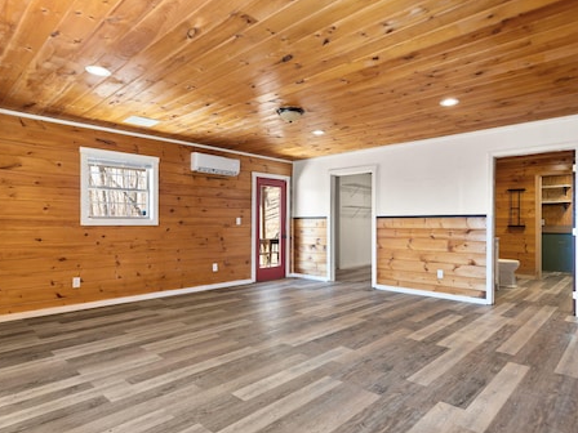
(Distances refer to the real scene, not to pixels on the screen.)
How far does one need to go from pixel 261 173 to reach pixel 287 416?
17.0 ft

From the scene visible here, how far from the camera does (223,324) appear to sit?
3900mm

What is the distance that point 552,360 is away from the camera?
2.73 m

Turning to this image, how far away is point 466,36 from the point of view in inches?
91.6

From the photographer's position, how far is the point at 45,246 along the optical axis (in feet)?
14.7

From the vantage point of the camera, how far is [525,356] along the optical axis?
283 centimetres

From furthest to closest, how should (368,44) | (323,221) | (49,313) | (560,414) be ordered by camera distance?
(323,221)
(49,313)
(368,44)
(560,414)

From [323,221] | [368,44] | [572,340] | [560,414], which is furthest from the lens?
[323,221]

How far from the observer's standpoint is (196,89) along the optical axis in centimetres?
342

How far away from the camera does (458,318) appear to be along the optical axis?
3948mm

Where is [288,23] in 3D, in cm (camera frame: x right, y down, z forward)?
(0, -119, 225)

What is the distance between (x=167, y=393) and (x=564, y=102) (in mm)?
4463

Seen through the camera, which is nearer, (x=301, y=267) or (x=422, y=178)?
(x=422, y=178)

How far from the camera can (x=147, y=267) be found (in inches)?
208

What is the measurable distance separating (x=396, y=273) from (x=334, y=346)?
2771 mm

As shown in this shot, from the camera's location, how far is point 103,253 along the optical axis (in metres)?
4.89

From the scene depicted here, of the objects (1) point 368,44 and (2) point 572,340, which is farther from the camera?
(2) point 572,340

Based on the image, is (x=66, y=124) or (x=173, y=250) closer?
(x=66, y=124)

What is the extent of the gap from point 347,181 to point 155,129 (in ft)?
16.0

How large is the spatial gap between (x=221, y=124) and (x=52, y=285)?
2837 millimetres

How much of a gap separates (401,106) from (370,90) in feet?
1.96

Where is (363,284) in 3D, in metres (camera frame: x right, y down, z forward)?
(1.32, 1.19, 6.21)

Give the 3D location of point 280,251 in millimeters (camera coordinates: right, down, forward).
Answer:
(-151, 712, 7161)
